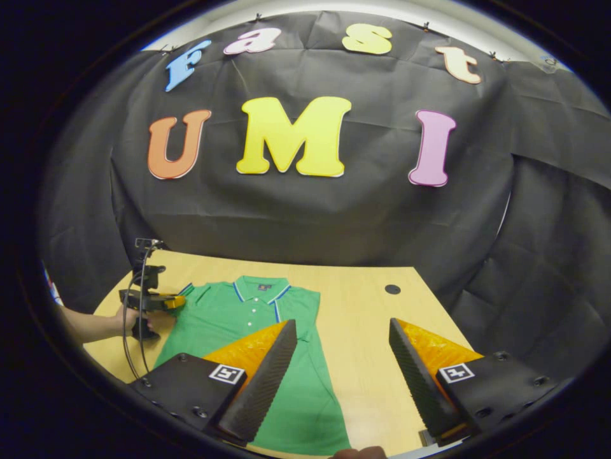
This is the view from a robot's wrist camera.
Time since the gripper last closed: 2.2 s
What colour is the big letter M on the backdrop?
Yellow
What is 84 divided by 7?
12
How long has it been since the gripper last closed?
2.2 s
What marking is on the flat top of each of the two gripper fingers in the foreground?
A square black-and-white tag
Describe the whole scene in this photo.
A short-sleeved polo shirt lies on a light wooden table, with the open jaws of a gripper in the foreground. At the left, a person's hand holds another gripper device near the shirt's sleeve. Behind the table hangs a dark cloth with large colourful letters on it.
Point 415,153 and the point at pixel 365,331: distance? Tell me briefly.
I get 25.0 in.
